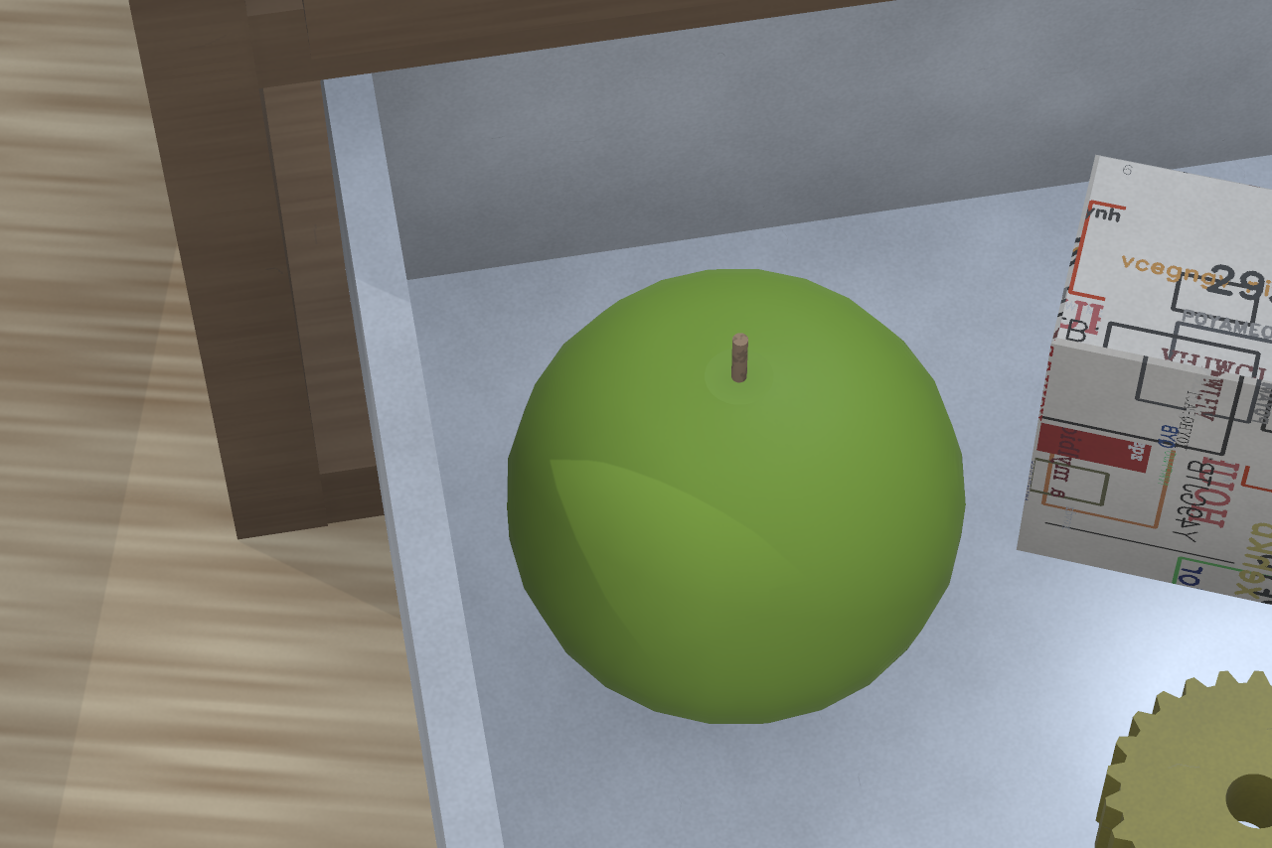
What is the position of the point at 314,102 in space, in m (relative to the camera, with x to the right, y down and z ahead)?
(-0.064, -0.064, 0.656)

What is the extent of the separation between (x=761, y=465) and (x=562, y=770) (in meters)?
0.079

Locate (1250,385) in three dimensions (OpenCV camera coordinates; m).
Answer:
(0.100, -0.006, 0.534)

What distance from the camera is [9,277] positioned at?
65.4 centimetres

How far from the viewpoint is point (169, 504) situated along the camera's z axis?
62.4cm

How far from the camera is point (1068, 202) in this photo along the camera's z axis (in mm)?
637

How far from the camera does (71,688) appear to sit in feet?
1.973

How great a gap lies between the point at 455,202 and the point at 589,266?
33 millimetres

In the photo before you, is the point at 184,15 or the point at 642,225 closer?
the point at 184,15

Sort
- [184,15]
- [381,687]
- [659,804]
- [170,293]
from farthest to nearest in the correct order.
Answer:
[170,293] > [381,687] > [659,804] > [184,15]

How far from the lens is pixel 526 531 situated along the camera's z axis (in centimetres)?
54.1

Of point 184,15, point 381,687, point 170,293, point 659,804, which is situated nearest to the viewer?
point 184,15

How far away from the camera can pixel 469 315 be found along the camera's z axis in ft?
2.042

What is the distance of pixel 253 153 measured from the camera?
527mm

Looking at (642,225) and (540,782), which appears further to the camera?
(642,225)

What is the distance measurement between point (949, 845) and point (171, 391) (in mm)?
181

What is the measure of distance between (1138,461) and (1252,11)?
3.86 inches

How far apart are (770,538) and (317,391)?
0.422 feet

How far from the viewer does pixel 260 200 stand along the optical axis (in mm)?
537

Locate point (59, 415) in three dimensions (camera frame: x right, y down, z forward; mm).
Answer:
(-111, -2, 635)

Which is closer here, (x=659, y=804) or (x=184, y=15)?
(x=184, y=15)

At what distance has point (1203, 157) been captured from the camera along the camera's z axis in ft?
2.098

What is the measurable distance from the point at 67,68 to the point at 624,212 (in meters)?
0.136
